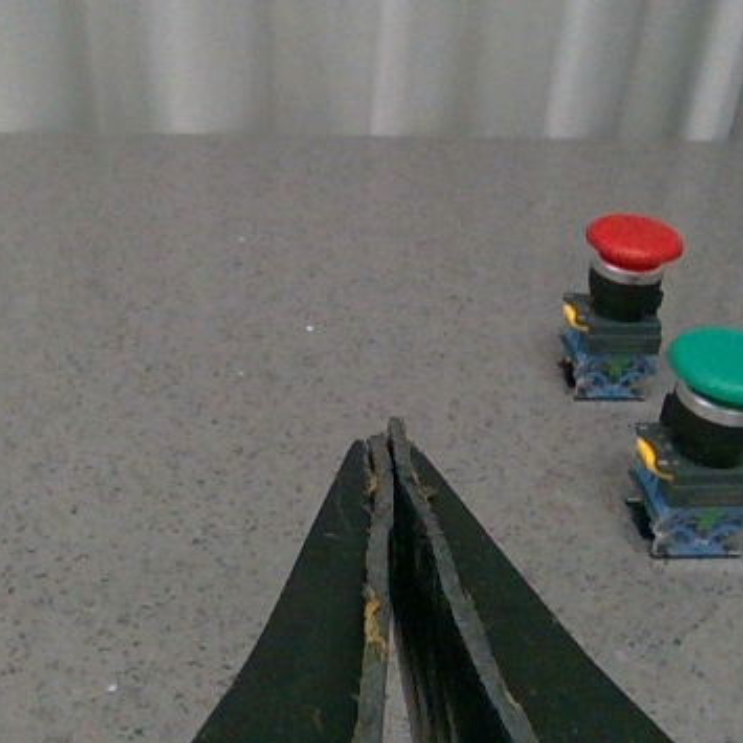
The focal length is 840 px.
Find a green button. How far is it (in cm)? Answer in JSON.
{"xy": [741, 371], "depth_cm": 26.0}
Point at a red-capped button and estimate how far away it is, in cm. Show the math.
Location: (631, 241)
Endpoints: (591, 242), (683, 242)
Span in pixels = 683 - 591 = 92 px
Physical span ≈ 3.7 cm
Distance from the camera = focal length · physical span / span in pixels = 840 · 3.7 / 92 = 33.8 cm
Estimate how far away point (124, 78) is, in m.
0.667
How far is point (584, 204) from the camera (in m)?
0.558
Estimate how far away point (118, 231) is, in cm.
51.9
